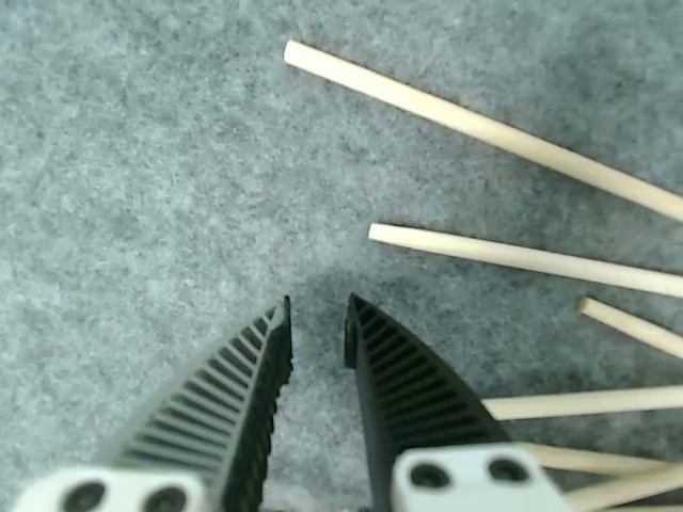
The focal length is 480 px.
> How much distance separates the camera from the surface at column 323, row 380? Report lengths in cm. Digits only.
12.6
> Let me know the depth of the surface at column 73, row 160. Report lengths in cm. Digits only.
11.9
> Estimate, in the real 3D scene, the distance from the surface at column 296, row 229 to the surface at column 565, row 115. Report lengths in cm. Digits only.
7.0
> depth from camera for the surface at column 546, row 153
Report lengths in cm. Digits only.
11.6
> please estimate depth for the surface at column 553, row 398
Report lengths in cm. Digits only.
12.4
> Guess how far the surface at column 565, row 115 is from the lens. Report lengths in cm. Digits only.
11.7
> Let me know the depth of the surface at column 110, row 384. Report lengths in cm. Digits only.
12.7
